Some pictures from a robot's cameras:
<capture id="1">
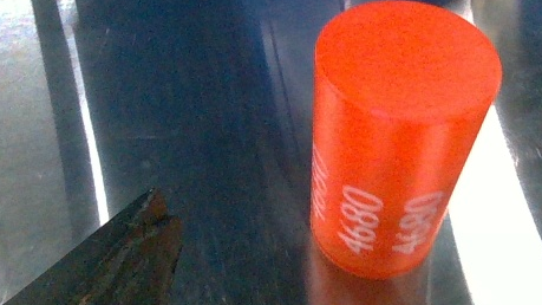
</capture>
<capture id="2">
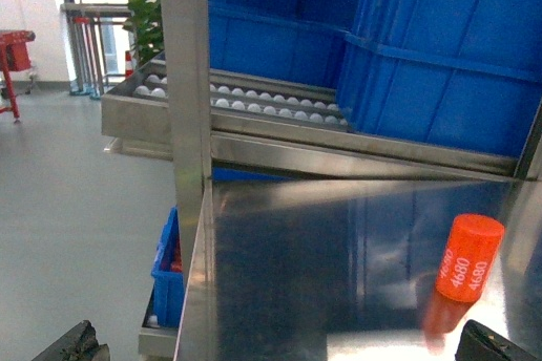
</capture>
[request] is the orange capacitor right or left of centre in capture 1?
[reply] Right
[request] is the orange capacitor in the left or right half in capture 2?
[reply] Right
